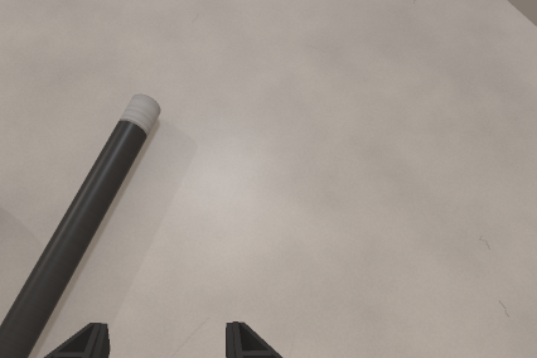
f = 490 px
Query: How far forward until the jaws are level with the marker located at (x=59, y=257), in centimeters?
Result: Looks like 3.5 cm.
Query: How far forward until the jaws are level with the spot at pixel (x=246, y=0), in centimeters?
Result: Looks like 14.9 cm.
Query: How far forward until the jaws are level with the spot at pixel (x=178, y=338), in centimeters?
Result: Looks like 2.4 cm.
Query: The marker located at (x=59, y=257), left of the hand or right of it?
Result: The marker located at (x=59, y=257)? left.
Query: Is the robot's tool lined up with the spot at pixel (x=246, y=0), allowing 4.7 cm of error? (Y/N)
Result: N
